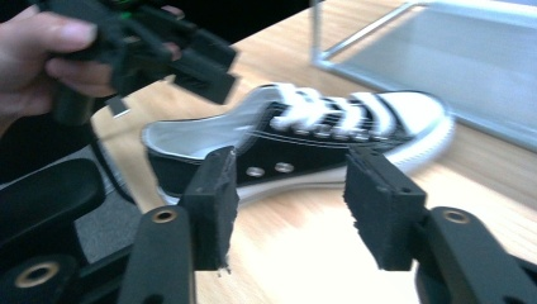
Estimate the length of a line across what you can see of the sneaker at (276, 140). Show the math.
Physical size ~ 24.0 cm
Endpoints: (149, 161), (448, 112)
Size in pixels = sqrt((448 - 149)**2 + (161 - 112)**2) = 303 px
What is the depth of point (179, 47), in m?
0.228
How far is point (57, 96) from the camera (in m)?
0.219
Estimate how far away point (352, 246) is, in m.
0.202
